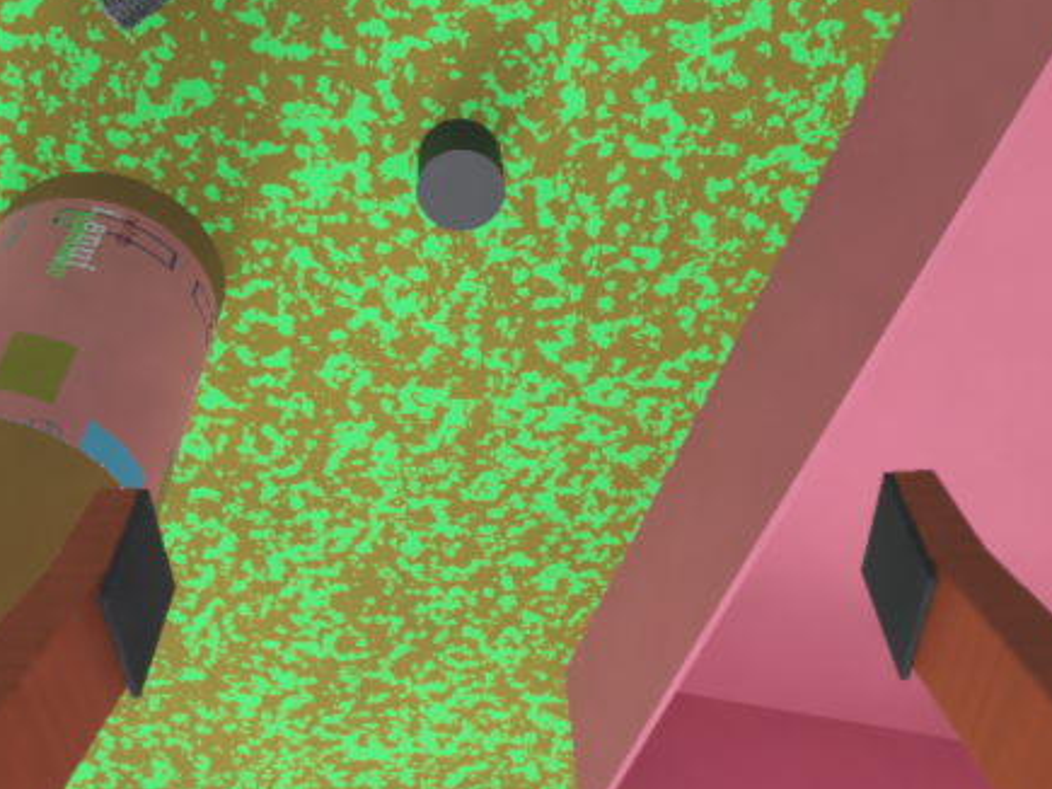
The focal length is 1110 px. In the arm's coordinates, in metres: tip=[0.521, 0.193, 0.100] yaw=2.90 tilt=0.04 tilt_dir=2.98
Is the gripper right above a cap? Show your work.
Cap: at (460, 175)
Spot straight below the gripper: (489, 184)
Error right in the picture ~ -0.007 m
Error up in the picture ~ 0.002 m
Picture right, in the arm's axes = (cos(yaw), sin(yaw)) = (cos(2.90), sin(2.90)) = (-0.971, 0.239)
Picture up, in the arm's axes = (-sin(yaw), cos(yaw)) = (-0.239, -0.971)
Move = error right * picture right + error up * picture up = -0.007 * (-0.971, 0.239) + 0.002 * (-0.239, -0.971) = (0.006, -0.004) m
New position = tip + move = (0.521, 0.193) + (0.006, -0.004) = (0.527, 0.189) m
Length of the move = sqrt(0.006**2 + (-0.004)**2) = 0.007 m
Lined up (within 0.02 m)? 0.007 < 0.02, so yes
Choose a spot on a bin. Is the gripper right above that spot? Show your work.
Bin: at (1007, 378)
Spot straight below the gripper: (489, 184)
Error right in the picture ~ 0.152 m
Error up in the picture ~ -0.077 m
Picture right, in the arm's axes = (cos(yaw), sin(yaw)) = (cos(2.90), sin(2.90)) = (-0.971, 0.239)
Picture up, in the arm's axes = (-sin(yaw), cos(yaw)) = (-0.239, -0.971)
Move = error right * picture right + error up * picture up = 0.152 * (-0.971, 0.239) + (-0.077) * (-0.239, -0.971) = (-0.129, 0.111) m
New position = tip + move = (0.521, 0.193) + (-0.129, 0.111) = (0.392, 0.304) m
Length of the move = sqrt((-0.129)**2 + 0.111**2) = 0.170 m
Lined up (within 0.02 m)? 0.170 >= 0.02, so no
